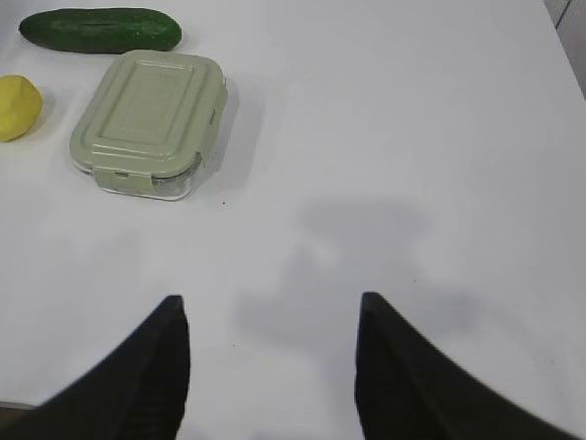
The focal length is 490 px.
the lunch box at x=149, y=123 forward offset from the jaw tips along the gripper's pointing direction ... 11.8 inches
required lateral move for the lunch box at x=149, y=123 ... left
